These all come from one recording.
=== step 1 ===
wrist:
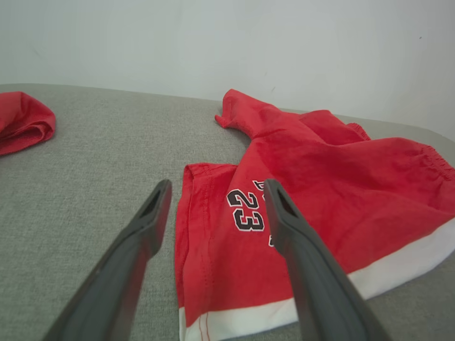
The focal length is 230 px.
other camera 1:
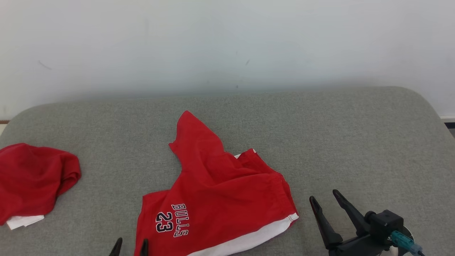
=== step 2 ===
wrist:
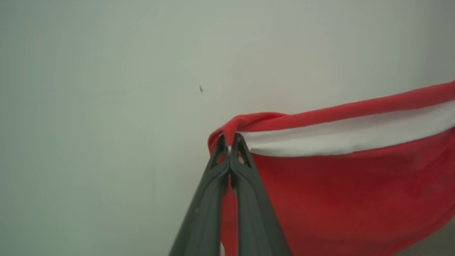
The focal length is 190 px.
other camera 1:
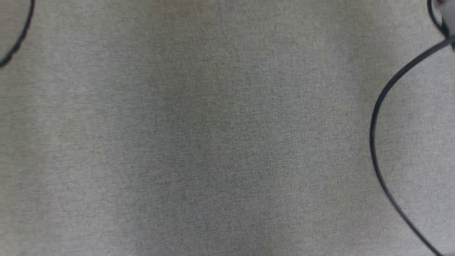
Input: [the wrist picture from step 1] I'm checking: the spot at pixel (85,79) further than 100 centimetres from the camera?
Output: no
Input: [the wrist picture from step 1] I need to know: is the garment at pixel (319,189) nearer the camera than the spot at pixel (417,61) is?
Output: yes
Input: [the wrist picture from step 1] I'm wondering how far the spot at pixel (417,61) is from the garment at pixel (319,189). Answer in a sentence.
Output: The distance of the garment at pixel (319,189) from the spot at pixel (417,61) is about 70.4 centimetres.
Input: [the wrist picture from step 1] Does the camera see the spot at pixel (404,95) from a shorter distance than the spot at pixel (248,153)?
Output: no
